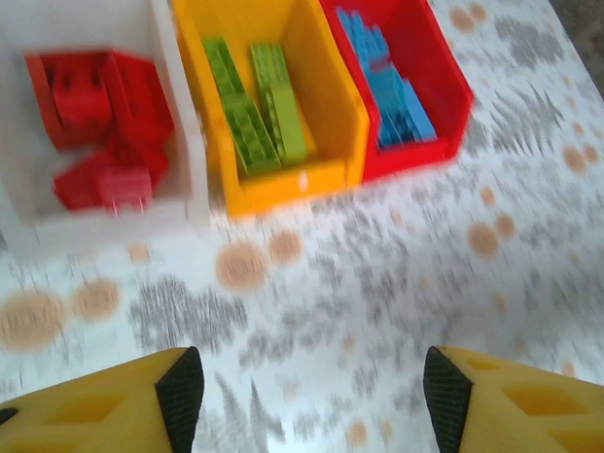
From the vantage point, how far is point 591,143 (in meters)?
0.518

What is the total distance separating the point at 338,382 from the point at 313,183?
16.4cm

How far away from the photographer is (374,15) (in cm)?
38.5

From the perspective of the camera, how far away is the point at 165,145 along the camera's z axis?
0.278 meters

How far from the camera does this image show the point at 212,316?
0.955 ft

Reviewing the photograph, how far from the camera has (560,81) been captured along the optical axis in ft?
1.757

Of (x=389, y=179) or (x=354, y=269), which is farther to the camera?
(x=389, y=179)

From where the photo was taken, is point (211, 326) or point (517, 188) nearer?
point (211, 326)

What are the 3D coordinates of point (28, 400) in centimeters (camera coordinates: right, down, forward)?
(-4.8, 3.1, 6.7)

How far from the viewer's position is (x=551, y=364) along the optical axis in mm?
386

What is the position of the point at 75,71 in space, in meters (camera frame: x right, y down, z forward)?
(-0.163, -0.112, 0.272)

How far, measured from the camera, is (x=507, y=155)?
45.4 centimetres

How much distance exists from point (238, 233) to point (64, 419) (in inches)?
9.98

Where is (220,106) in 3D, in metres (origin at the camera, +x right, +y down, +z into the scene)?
(-0.055, -0.081, 0.256)

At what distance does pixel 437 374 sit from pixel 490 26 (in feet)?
1.898

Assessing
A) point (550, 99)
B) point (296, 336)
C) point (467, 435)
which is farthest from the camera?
point (550, 99)

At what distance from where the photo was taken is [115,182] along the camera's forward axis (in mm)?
231

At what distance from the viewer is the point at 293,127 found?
1.060ft

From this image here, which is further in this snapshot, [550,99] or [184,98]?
[550,99]

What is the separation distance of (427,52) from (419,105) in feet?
0.173

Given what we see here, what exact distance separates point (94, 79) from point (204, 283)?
167mm

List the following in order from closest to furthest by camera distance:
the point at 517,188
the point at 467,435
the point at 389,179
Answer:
the point at 467,435
the point at 389,179
the point at 517,188

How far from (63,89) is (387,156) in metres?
0.251
